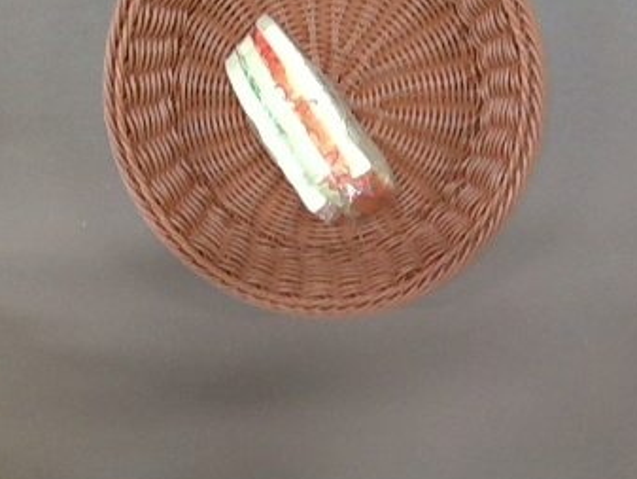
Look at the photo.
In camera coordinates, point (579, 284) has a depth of 58cm.
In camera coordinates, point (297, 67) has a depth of 48cm.
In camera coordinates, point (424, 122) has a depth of 54cm.
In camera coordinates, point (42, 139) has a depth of 57cm.
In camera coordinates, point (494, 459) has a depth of 62cm.
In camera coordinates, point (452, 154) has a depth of 54cm.
